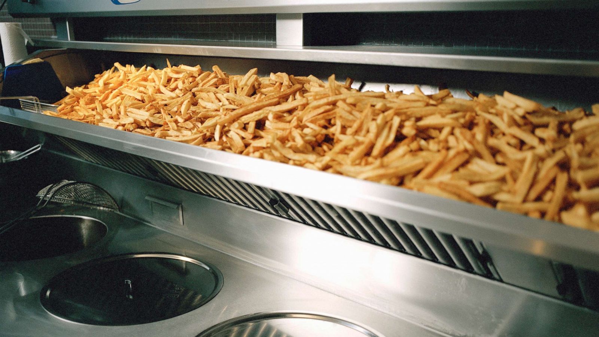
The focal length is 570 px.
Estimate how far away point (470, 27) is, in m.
1.19
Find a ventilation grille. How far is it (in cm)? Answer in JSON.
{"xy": [301, 212], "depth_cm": 119.2}
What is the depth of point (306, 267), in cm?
127.8
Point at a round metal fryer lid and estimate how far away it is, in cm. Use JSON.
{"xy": [131, 289], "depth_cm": 130.3}
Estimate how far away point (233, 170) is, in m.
1.02
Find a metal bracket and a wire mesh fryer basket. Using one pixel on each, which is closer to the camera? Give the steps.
Metal bracket: at (165, 212), depth ≈ 152.2 cm
Wire mesh fryer basket: at (78, 195), depth ≈ 171.7 cm
Compare the depths: 152.2 < 171.7
Closer: metal bracket
